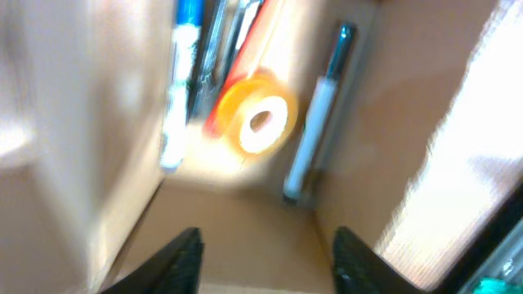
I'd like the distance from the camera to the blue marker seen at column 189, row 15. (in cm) Approximately 16 centimeters.
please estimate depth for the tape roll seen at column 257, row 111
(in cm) Approximately 18 centimeters.
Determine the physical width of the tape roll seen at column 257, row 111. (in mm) Approximately 58 millimeters.
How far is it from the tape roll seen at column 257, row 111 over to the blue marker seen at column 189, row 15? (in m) Approximately 0.07 meters.
